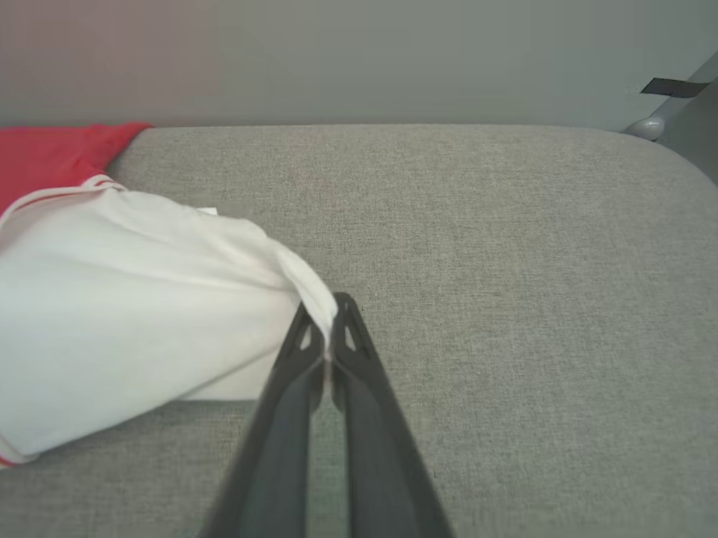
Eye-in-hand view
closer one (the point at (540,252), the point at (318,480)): The point at (318,480)
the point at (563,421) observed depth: 6.3 inches
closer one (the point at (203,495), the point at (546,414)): The point at (203,495)
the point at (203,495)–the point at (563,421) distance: 5.7 inches
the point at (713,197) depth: 9.2 inches
